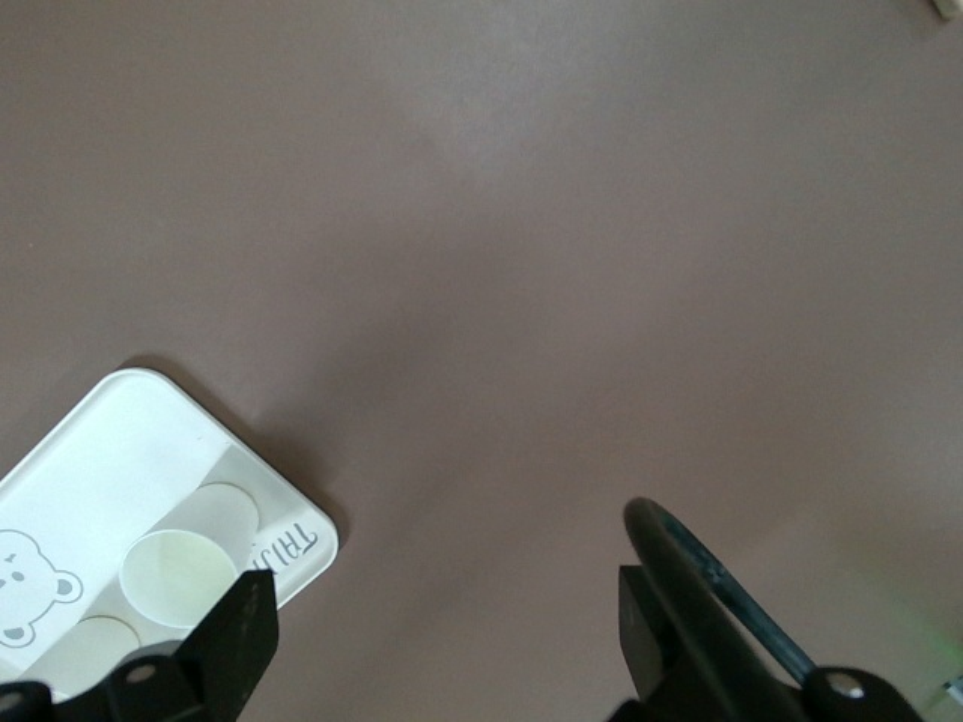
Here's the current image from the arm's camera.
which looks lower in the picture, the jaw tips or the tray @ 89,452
In the picture, the jaw tips appear lower than the tray @ 89,452.
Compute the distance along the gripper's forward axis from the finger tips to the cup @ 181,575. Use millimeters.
Roughly 213 mm ahead of the tips.
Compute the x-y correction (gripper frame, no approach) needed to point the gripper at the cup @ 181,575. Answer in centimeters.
The sideways and vertical offset from the gripper's axis to the cup @ 181,575 is 19.0 cm to the left and 10.7 cm down.
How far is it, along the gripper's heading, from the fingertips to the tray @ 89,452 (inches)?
Around 10.6 in forward.
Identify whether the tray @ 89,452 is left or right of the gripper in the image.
The answer is left.
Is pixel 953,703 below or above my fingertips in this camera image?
In the camera image, pixel 953,703 is below the fingertips.
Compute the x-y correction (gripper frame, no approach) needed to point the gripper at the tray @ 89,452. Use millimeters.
Shift 284 mm to the left and 38 mm down.
